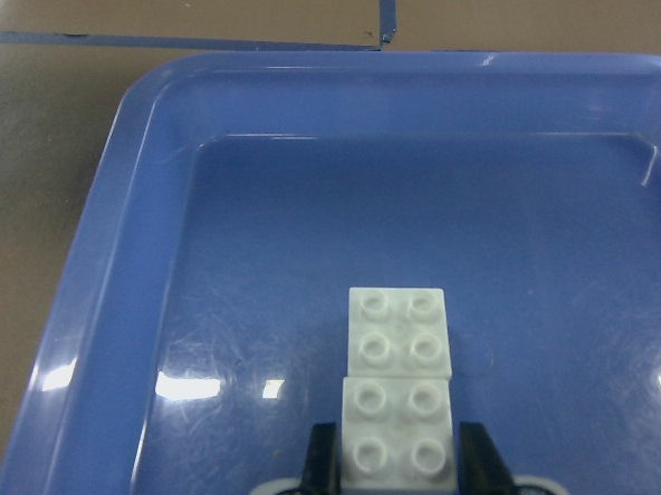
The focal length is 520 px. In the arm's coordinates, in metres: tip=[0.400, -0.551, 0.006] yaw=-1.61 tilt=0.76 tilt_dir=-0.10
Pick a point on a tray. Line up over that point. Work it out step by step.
Tray: pixel (537, 186)
Going straight down, the gripper lands at: (397, 454)
Error right in the image ~ 0.068 m
Error up in the image ~ 0.117 m
Image right, in the arm's axes = (cos(yaw), sin(yaw)) = (cos(-1.61), sin(-1.61)) = (-0.039, -0.999)
Image up, in the arm's axes = (-sin(yaw), cos(yaw)) = (0.999, -0.039)
Move = error right * image right + error up * image up = 0.068 * (-0.039, -0.999) + 0.117 * (0.999, -0.039) = (0.114, -0.072) m
Goal = tip + move = (0.400, -0.551) + (0.114, -0.072) = (0.514, -0.623) m
Length of the move = sqrt(0.114**2 + (-0.072)**2) = 0.135 m
Lined up before moving (within 0.02 m)? 0.135 >= 0.02, so no
